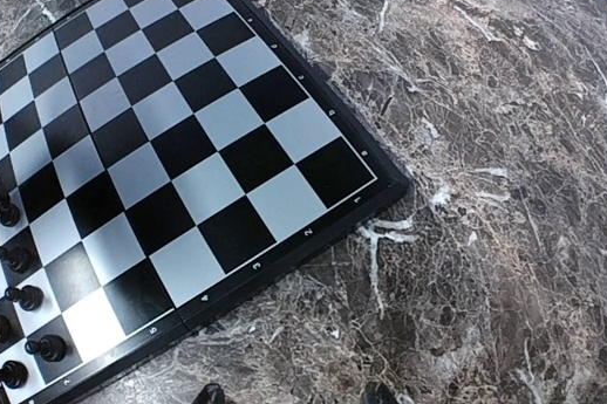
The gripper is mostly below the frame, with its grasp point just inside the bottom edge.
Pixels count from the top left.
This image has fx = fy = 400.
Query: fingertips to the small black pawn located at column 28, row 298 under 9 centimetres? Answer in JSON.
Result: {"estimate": false}
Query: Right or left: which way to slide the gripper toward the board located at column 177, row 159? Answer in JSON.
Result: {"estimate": "left"}
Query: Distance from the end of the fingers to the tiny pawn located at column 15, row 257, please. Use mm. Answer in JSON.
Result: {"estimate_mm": 201}
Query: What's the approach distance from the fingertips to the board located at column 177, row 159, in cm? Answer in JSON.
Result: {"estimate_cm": 15.1}
